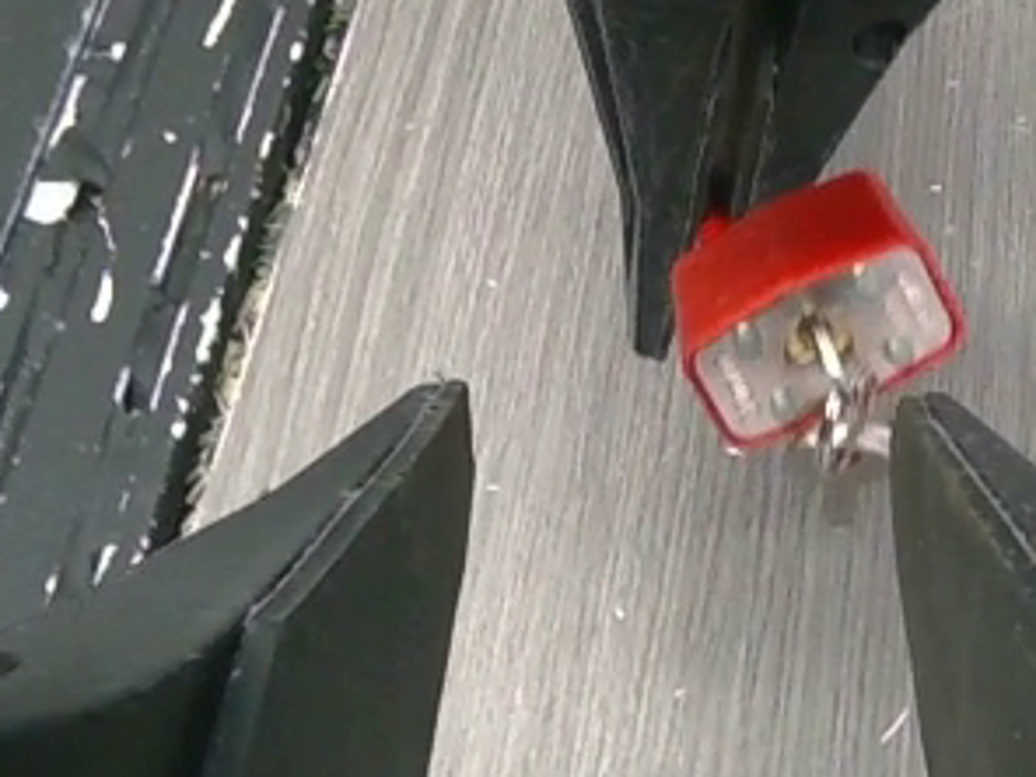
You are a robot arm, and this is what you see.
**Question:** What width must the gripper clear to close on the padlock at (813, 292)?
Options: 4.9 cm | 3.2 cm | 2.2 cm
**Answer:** 3.2 cm

